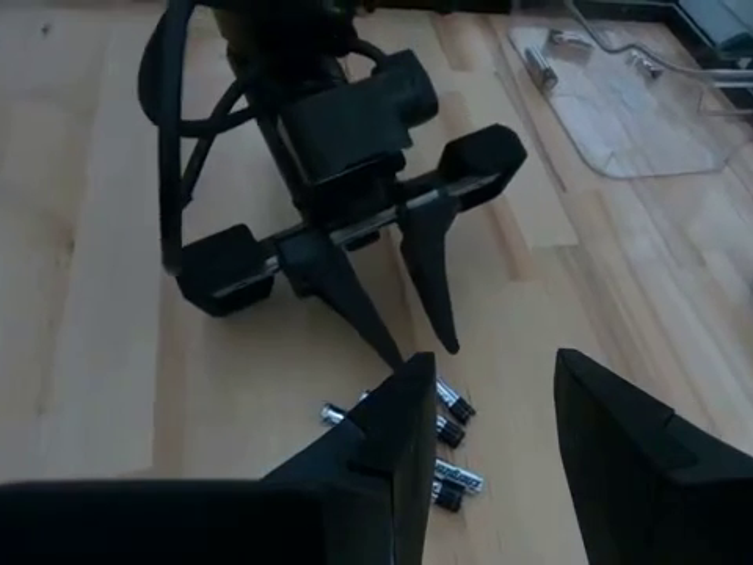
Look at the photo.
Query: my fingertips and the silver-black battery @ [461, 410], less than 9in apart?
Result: Yep.
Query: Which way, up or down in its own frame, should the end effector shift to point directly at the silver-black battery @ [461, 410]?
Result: Down.
